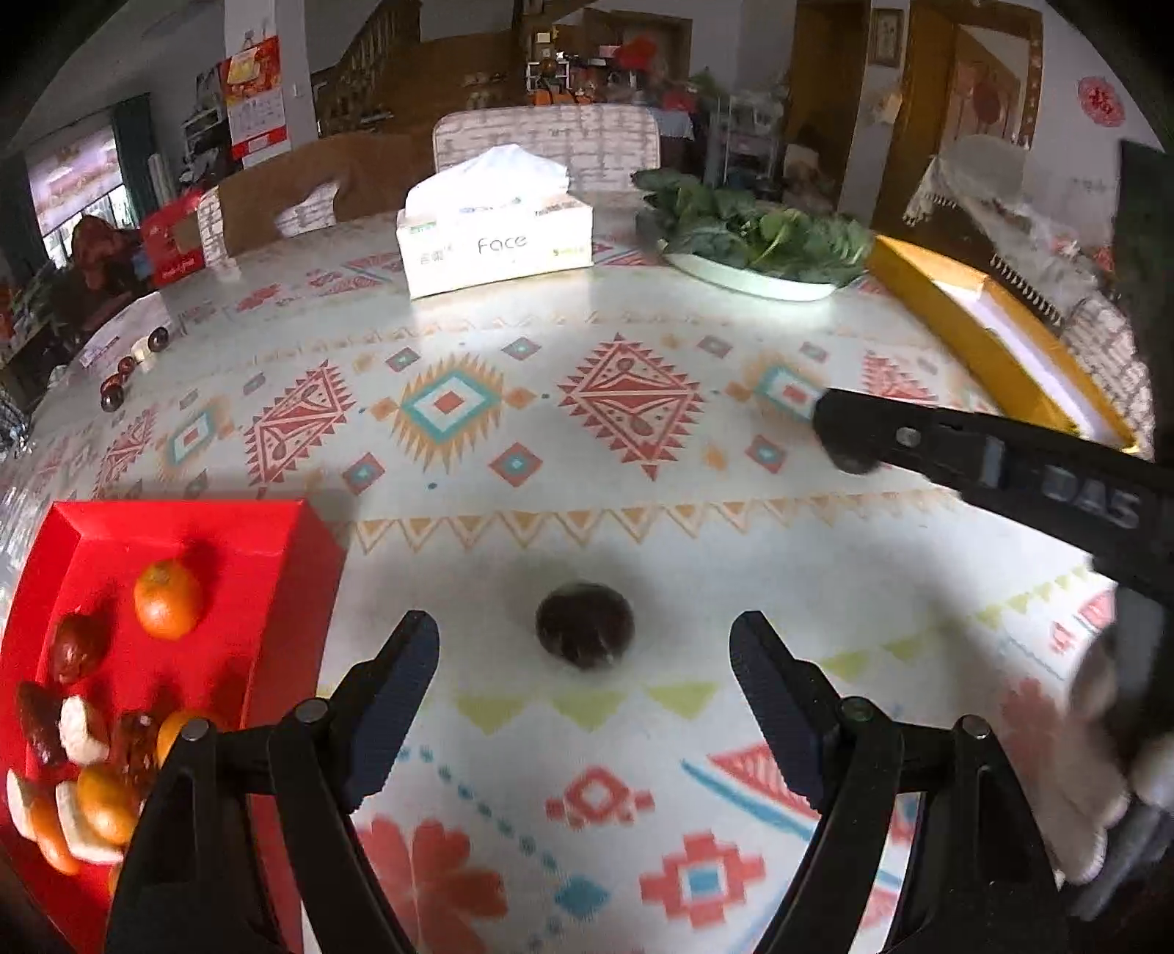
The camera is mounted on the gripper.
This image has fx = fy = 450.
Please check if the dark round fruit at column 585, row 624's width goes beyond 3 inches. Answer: No.
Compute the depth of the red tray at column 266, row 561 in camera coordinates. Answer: Roughly 5.9 inches.
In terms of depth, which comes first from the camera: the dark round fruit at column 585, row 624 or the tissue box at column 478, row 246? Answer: The dark round fruit.
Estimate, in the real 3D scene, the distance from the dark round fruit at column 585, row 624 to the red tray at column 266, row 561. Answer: Roughly 5.2 inches.
